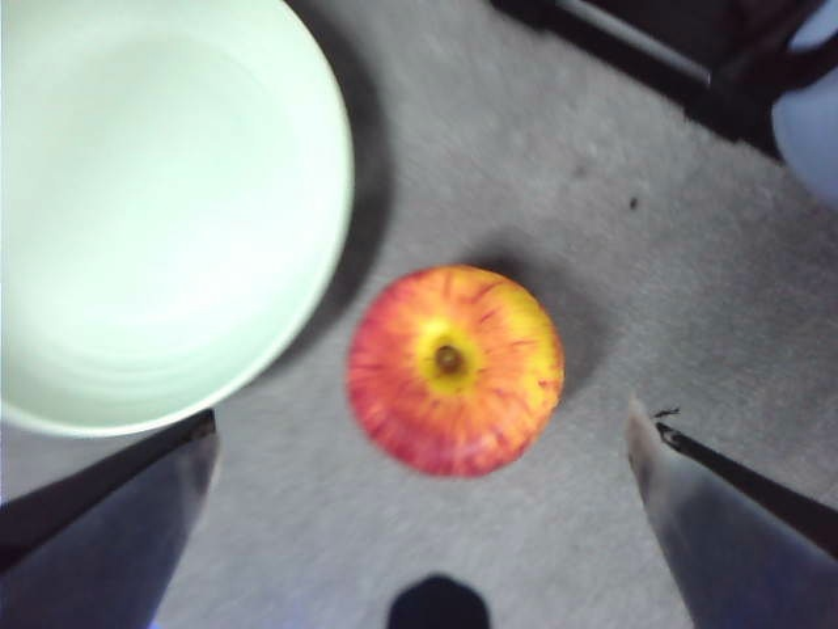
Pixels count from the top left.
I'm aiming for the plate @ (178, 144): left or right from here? Left.
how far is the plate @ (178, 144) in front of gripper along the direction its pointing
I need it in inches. 6.0 in.
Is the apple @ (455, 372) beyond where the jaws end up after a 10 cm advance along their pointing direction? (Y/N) N.
